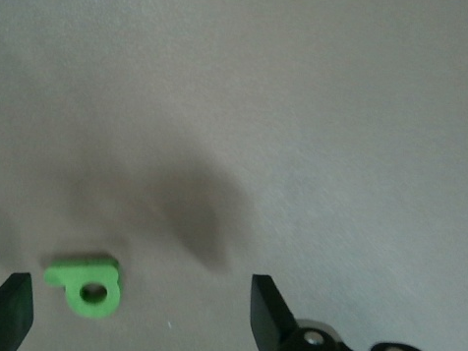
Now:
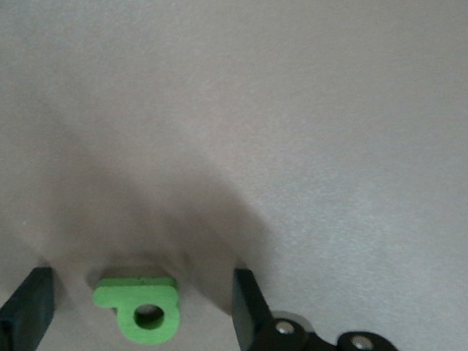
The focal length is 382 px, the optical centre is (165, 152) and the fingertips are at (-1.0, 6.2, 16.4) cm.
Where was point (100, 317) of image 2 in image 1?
[52, 294]
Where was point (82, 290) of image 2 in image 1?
[35, 271]
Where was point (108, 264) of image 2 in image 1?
[58, 248]
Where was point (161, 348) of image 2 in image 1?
[105, 322]
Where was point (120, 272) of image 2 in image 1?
[69, 254]
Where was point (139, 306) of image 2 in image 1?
[84, 284]
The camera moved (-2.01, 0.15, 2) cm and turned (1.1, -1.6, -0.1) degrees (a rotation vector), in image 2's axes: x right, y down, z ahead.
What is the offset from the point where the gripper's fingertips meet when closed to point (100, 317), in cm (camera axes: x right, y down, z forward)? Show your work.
In image 1: (52, 294)
Lens distortion: small
Corrected for the turn = (52, 294) rotated by (-1.1, 1.6, 0.1) degrees = (62, 301)
Shift in x = 62 − 100 = -38 px
Pixels from centre = 62 − 165 = -103 px
Depth = (focal length × move right − pixels from centre × move ahead) / shift = (382 × (-2.01) − (-103) × 2) / (-38) = (-767.82 − (-206)) / (-38) = -561.82 / (-38) = 14.8 cm
Right of the camera = (x − centre x) × depth / focal length = (100 − 165) × 14.8 / 382 = -2.5 cm
Down from the camera = (y − centre y) × depth / focal length = (317 − 152) × 14.8 / 382 = 6.4 cm
From the fingertips = (right, down, depth) − fingertips = (-2.5, 6.4, 14.8) − (-1.0, 6.2, 16.4) = (-1.5, 0.2, -1.6) cm
Would the fingertips close on that exact spot? yes
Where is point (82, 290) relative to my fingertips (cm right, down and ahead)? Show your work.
In image 1: (35, 271)
Lens distortion: small
Corrected for the turn = (35, 271) rotated by (-1.1, 1.6, 0.1) degrees = (46, 278)
Shift in x = 46 − 82 = -36 px
Pixels from centre = 46 − 165 = -119 px
Depth = (focal length × move right − pixels from centre × move ahead) / shift = (382 × (-2.01) − (-119) × 2) / (-36) = (-767.82 − (-238)) / (-36) = -529.82 / (-36) = 14.7 cm
Right of the camera = (x − centre x) × depth / focal length = (82 − 165) × 14.7 / 382 = -3.2 cm
Down from the camera = (y − centre y) × depth / focal length = (290 − 152) × 14.7 / 382 = 5.3 cm
From the fingertips = (right, down, depth) − fingertips = (-3.2, 5.3, 14.7) − (-1.0, 6.2, 16.4) = (-2.2, -0.9, -1.7) cm
Would the fingertips close on that exact spot? maybe
